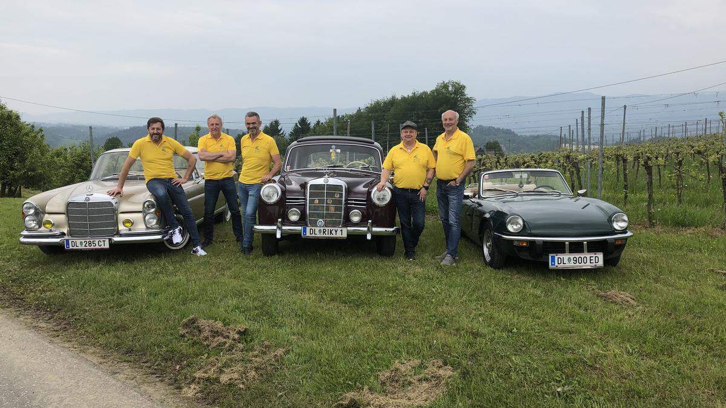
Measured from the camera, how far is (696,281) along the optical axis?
495cm

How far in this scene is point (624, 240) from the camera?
514cm

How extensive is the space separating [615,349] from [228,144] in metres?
5.57

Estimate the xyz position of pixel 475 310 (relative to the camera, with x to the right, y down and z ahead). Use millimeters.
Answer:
(1063, 1003, 4176)

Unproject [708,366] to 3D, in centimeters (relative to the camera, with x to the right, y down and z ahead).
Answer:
(237, 112, 304)

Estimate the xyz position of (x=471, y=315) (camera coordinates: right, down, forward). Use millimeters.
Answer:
(983, 1013, 4012)

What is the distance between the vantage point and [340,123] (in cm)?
6719

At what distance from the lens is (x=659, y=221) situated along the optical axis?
8336 mm

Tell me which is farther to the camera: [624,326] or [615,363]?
[624,326]

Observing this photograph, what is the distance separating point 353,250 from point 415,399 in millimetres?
3906

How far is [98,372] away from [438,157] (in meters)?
4.53

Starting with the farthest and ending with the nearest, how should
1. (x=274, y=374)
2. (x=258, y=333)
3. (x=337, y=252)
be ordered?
(x=337, y=252)
(x=258, y=333)
(x=274, y=374)

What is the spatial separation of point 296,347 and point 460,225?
10.4 ft

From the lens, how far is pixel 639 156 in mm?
11984

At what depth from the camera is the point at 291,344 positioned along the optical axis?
11.5ft

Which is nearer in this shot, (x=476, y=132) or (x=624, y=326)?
(x=624, y=326)

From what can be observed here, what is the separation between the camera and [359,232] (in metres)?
5.87

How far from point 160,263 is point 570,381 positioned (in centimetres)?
497

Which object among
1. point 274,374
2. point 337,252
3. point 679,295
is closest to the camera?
point 274,374

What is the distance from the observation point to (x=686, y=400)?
265cm

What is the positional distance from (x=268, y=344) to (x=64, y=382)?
1.39m

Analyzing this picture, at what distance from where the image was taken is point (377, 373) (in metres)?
3.03

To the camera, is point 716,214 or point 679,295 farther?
point 716,214
